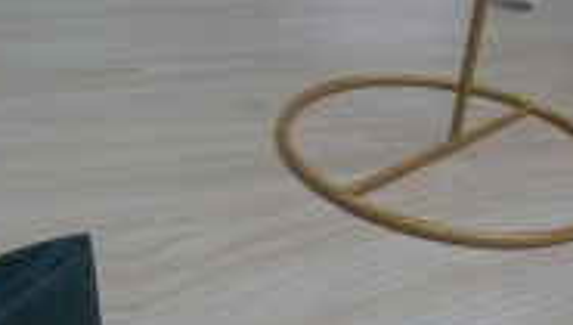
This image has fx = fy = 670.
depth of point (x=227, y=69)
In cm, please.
~37.6 cm.
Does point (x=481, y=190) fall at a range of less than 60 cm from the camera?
Yep.
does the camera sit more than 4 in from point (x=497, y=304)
Yep.
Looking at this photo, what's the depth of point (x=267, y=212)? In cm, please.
~25.1 cm.
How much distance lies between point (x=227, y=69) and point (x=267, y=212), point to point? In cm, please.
~14.4 cm.
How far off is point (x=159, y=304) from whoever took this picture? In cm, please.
~20.2 cm.
